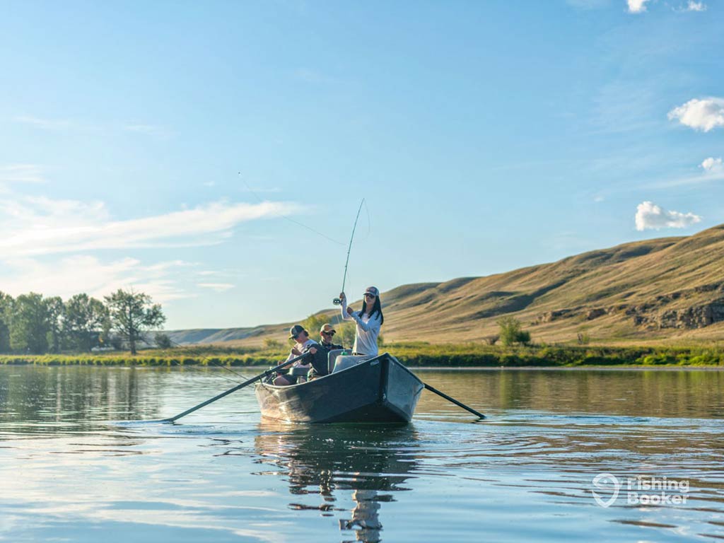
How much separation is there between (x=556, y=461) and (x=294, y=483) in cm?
390

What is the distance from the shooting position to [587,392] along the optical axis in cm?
3247

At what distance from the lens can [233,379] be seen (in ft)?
181

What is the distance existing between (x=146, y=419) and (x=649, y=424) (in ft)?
39.0

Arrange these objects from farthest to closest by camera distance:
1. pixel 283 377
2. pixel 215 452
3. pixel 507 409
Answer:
pixel 507 409
pixel 283 377
pixel 215 452

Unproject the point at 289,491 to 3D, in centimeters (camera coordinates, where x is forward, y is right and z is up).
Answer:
(947, -83, -253)

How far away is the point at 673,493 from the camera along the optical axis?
891 cm

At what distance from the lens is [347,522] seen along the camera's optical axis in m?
7.71

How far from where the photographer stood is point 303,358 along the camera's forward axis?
1812 centimetres

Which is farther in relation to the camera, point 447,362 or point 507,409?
point 447,362

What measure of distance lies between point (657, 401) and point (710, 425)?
9.74 m

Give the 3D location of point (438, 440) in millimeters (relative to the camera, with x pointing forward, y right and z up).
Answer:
(14891, 1371, -3043)

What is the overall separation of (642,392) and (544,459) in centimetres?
2186

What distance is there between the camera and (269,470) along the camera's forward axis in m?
11.2

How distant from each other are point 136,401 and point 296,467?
18400mm

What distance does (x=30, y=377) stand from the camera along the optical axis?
179 feet

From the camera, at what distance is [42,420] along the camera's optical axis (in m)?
20.3

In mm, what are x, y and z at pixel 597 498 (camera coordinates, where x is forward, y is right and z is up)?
(8719, 2491, -2394)

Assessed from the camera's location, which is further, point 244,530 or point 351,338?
point 351,338

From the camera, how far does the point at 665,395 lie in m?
29.7

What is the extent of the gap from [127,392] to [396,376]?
71.1 feet

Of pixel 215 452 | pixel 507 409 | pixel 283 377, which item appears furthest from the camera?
pixel 507 409

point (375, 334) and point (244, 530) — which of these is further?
point (375, 334)
